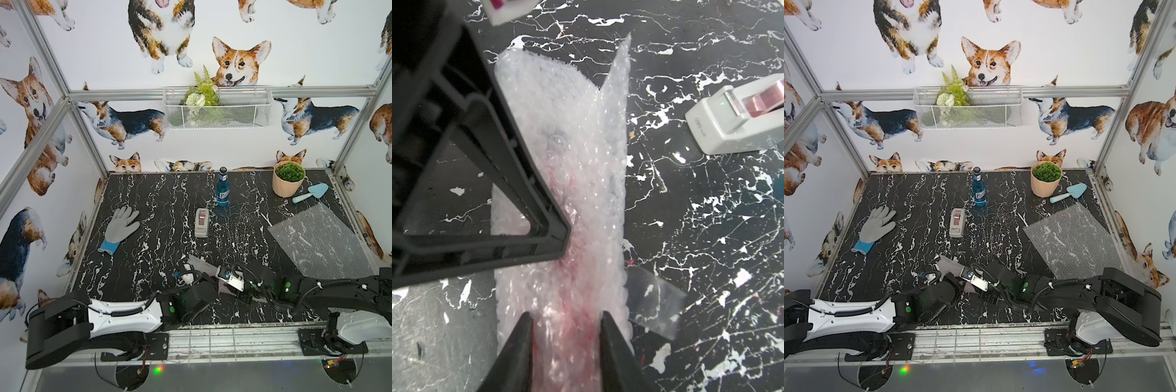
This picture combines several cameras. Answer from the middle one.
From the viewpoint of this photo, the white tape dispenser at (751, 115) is 21.5 cm away.
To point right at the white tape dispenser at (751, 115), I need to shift 18.0 cm right and 6.0 cm up.
